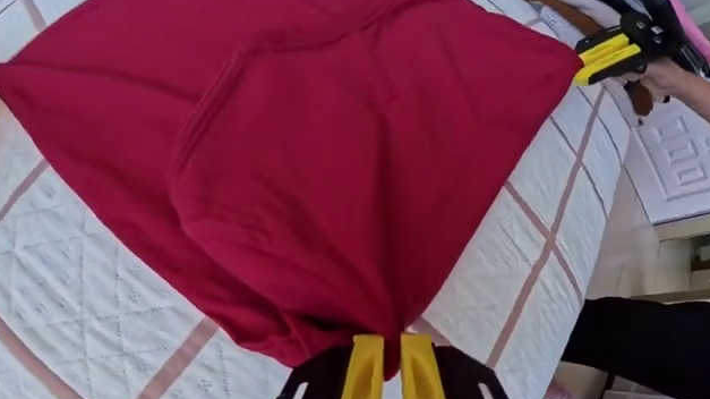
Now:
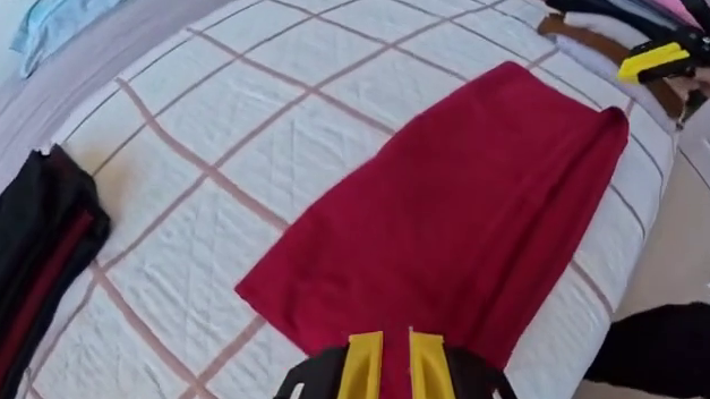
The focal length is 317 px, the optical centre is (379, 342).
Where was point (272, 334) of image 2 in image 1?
[222, 346]
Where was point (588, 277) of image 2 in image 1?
[566, 265]
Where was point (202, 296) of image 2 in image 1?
[104, 294]
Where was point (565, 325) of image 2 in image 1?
[548, 318]
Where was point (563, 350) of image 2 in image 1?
[545, 344]
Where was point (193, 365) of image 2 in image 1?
out of view
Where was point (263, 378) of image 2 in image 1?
out of view
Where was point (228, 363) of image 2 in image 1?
out of view
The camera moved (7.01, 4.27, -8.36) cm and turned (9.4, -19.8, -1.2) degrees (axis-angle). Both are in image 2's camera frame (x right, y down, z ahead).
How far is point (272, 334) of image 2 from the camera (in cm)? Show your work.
In image 1: (222, 346)
Lens distortion: too large to triangulate
Depth ≈ 28.9 cm
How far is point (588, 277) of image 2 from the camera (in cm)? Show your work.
In image 1: (566, 265)
Lens distortion: too large to triangulate
Depth ≈ 32.8 cm
